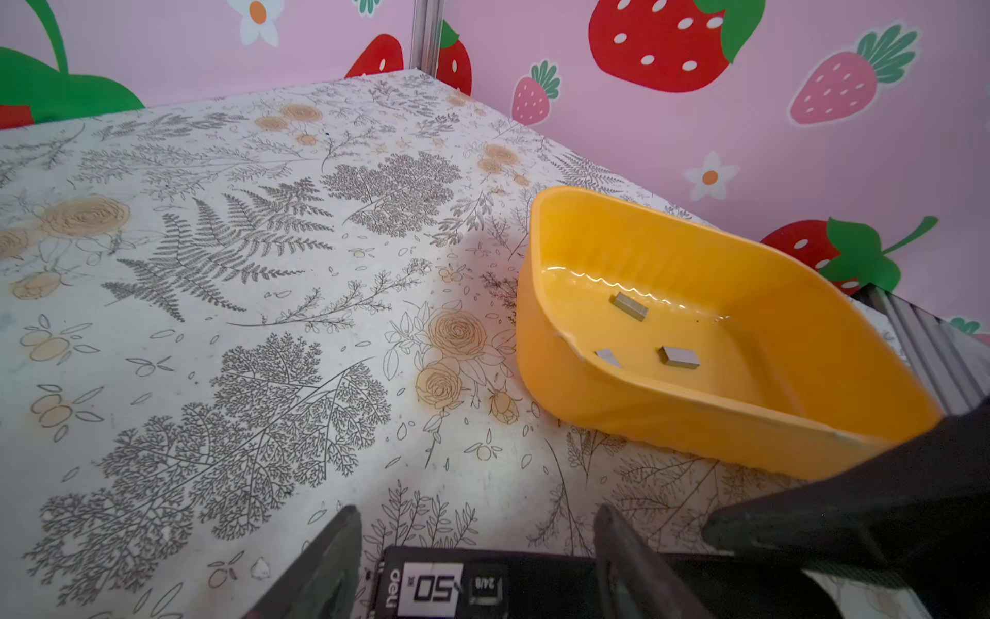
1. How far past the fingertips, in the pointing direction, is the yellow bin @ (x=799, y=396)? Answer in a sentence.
Along where the gripper points, the separation between its tips and the yellow bin @ (x=799, y=396) is 14.4 centimeters.
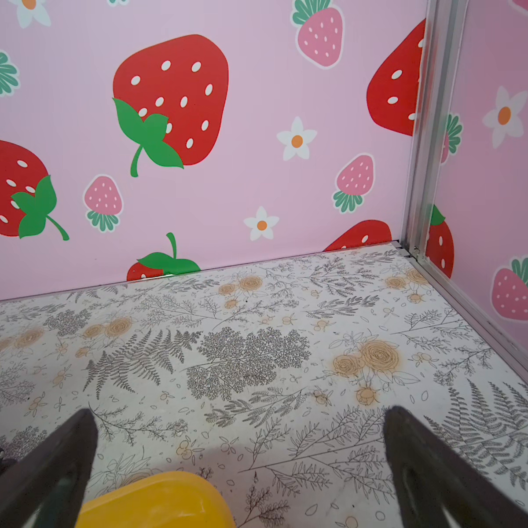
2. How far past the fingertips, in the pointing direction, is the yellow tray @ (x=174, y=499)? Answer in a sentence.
Along where the gripper points, the separation between its tips and the yellow tray @ (x=174, y=499) is 5.5 centimeters.
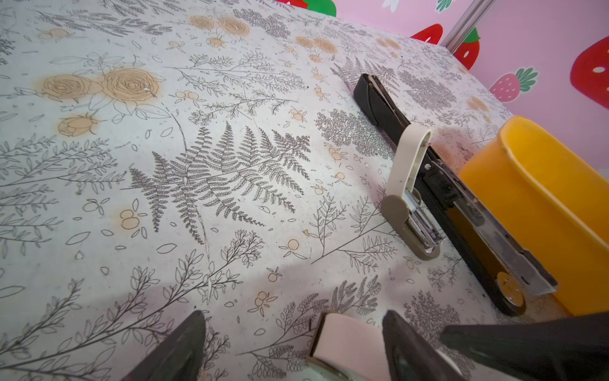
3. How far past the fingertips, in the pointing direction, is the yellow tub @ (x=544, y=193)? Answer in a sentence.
Along where the gripper points, the separation between its tips and the yellow tub @ (x=544, y=193) is 10.7 centimeters.
